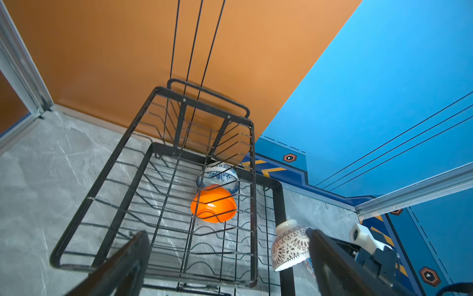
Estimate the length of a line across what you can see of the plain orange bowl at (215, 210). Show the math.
Real size ≈ 9.4 cm
Edge pixels: (205, 221), (224, 189)
Apparent size = sqrt((224 - 205)^2 + (221 - 189)^2) = 37 px
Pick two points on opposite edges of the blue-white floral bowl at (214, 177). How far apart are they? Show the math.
Real size ≈ 9.0 cm
Edge pixels: (203, 173), (237, 180)
Apparent size = sqrt((237 - 203)^2 + (180 - 173)^2) = 35 px
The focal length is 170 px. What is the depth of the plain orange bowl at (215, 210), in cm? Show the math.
Distance from the camera = focal length * real size / apparent size = 170 * 9.4 / 37 = 43.2 cm
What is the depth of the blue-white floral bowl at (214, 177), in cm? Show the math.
Distance from the camera = focal length * real size / apparent size = 170 * 9.0 / 35 = 43.7 cm
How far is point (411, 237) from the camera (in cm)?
56.9
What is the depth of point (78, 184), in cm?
39.1
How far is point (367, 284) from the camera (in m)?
0.060
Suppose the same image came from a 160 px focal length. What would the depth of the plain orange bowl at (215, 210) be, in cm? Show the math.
Distance from the camera = focal length * real size / apparent size = 160 * 9.4 / 37 = 40.6 cm
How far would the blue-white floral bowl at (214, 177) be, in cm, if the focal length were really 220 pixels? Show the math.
Distance from the camera = focal length * real size / apparent size = 220 * 9.0 / 35 = 56.6 cm
